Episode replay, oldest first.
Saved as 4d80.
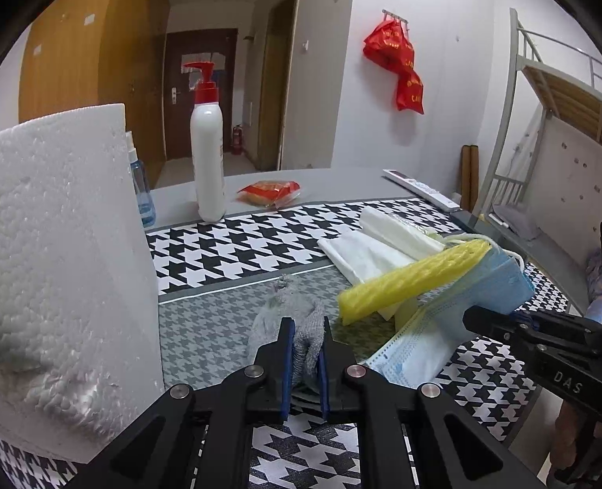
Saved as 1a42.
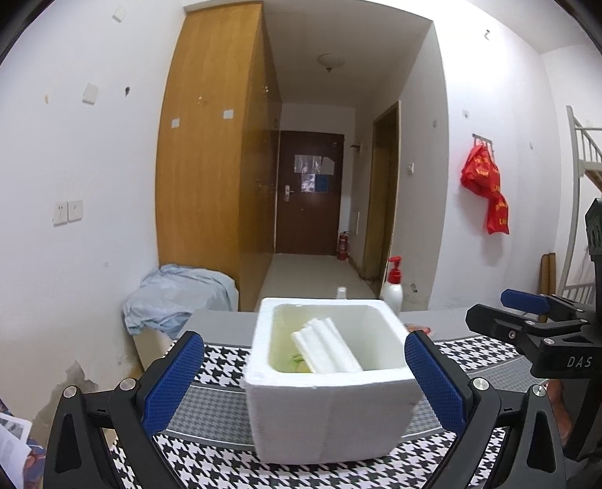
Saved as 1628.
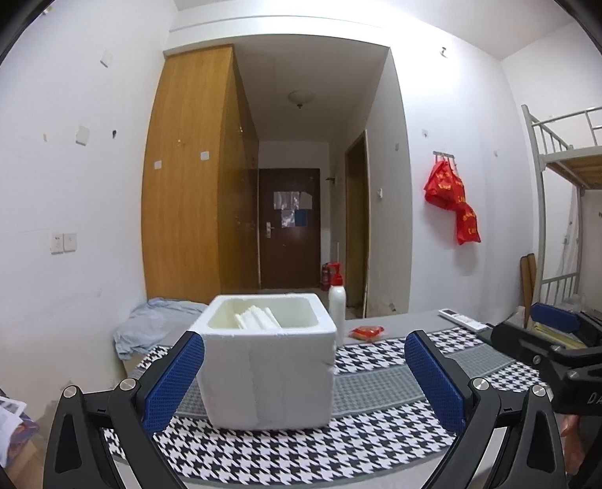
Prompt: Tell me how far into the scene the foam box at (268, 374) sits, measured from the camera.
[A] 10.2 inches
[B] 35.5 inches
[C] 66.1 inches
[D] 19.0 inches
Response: [A]

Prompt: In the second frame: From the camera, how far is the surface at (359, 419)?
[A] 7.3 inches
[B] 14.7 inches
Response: [A]

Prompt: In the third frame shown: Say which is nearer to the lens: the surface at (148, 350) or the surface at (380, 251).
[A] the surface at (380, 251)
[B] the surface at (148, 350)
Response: [B]

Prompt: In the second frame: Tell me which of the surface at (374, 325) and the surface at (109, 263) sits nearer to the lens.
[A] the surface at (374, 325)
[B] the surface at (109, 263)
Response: [A]

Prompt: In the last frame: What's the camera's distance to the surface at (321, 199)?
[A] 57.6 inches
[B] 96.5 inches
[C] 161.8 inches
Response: [C]

